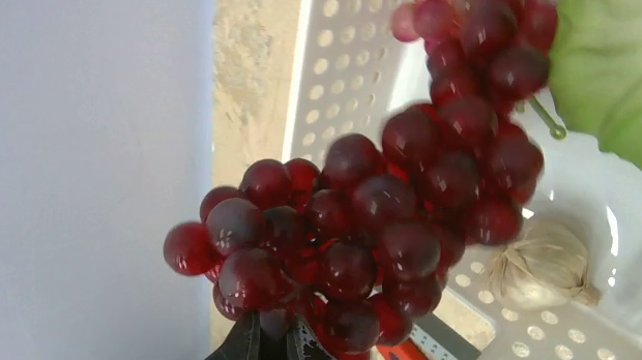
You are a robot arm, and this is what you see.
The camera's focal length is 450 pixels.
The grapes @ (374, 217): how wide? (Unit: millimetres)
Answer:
19mm
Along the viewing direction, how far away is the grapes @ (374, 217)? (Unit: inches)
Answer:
5.4in
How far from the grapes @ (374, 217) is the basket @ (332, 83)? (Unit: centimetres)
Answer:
13.1cm
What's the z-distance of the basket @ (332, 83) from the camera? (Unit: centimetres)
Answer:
24.7cm
